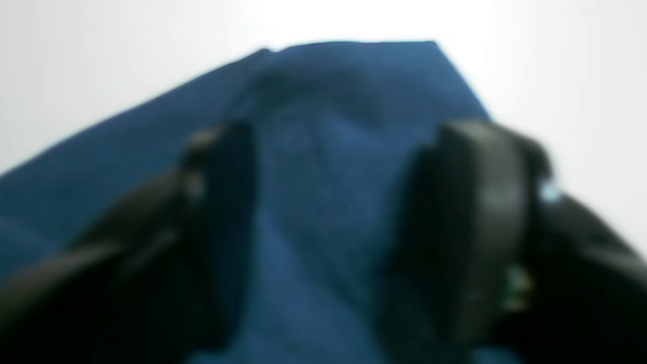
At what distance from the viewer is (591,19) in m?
0.126

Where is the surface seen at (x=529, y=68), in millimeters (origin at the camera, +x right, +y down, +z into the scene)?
(49, -27, 124)

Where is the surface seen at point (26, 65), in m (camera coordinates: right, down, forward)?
(-0.063, -0.025, 0.118)

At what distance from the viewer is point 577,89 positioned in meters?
0.124

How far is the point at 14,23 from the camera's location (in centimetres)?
11.8

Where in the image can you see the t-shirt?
[323,299]

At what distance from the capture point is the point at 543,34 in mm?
125

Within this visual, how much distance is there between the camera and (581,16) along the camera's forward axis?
0.126 m

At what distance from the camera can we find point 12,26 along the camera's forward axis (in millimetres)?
118

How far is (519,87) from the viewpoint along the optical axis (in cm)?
12.3

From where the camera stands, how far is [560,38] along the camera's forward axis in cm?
12.5
